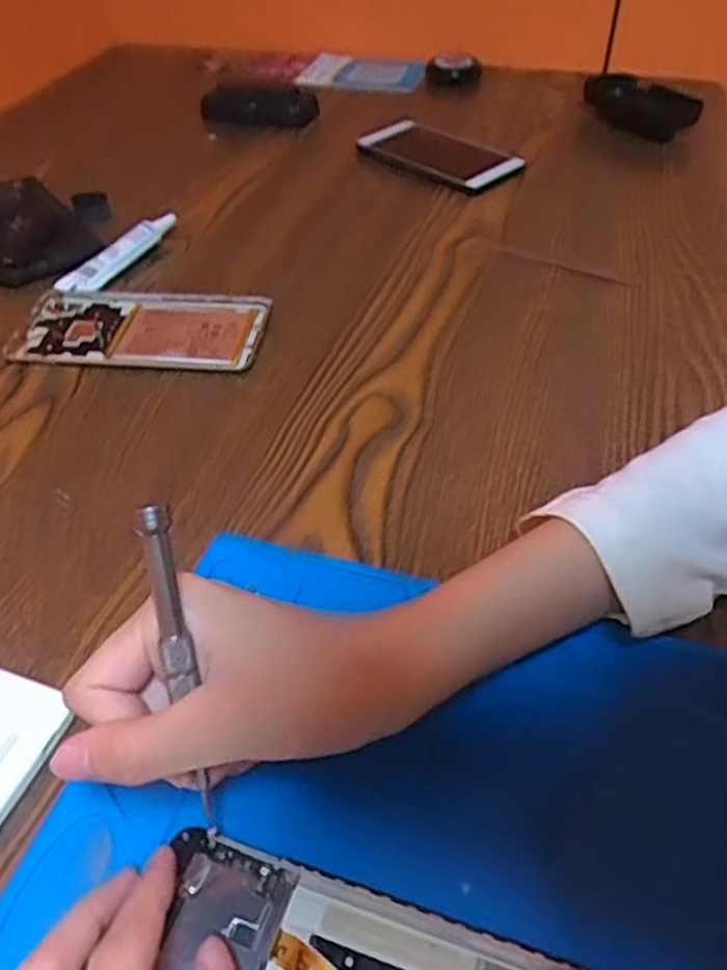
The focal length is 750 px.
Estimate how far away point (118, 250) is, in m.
0.522
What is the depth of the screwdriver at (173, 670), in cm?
23.5
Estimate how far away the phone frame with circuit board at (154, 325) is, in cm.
47.1
